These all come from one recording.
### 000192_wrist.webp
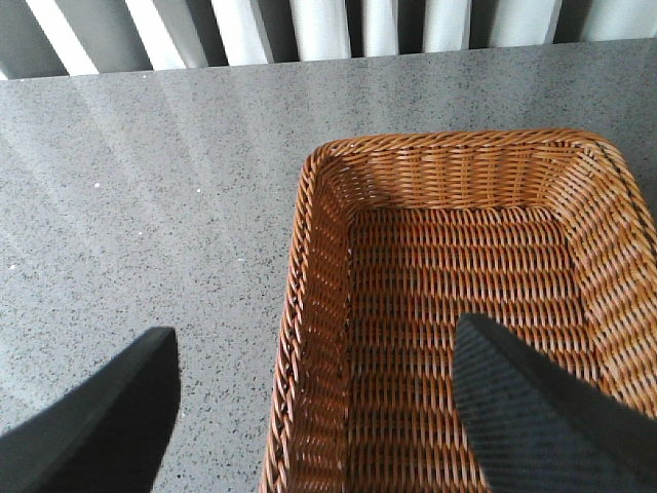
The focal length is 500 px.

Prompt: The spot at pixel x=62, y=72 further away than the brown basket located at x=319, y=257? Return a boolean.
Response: True

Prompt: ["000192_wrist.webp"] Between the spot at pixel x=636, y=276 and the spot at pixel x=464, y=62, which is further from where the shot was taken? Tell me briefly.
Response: The spot at pixel x=464, y=62, by depth.

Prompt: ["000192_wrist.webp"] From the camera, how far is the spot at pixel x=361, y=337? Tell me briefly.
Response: Approximately 14.6 inches.

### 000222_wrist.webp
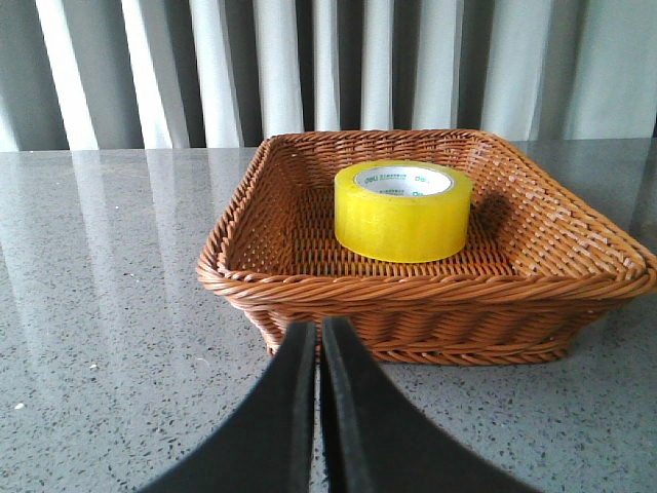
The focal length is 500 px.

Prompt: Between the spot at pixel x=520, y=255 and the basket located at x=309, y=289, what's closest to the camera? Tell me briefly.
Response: The basket located at x=309, y=289, by the look of it.

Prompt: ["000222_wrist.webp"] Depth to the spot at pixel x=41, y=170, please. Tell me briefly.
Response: Its depth is about 26.4 inches.

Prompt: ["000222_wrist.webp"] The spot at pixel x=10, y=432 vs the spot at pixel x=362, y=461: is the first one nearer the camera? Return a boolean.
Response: False

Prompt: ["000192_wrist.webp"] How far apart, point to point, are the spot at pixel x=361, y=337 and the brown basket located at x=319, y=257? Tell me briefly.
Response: About 2.6 inches apart.

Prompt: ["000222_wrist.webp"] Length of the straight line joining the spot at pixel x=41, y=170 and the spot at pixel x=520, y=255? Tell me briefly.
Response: It's about 23.9 inches.

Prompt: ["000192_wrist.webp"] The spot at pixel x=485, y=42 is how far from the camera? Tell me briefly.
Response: Depth: 23.6 inches.

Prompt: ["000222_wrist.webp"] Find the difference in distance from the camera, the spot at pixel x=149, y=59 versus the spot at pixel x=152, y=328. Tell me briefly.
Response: Around 14.5 inches deeper.

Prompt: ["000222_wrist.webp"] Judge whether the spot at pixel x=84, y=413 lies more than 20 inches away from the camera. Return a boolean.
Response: False

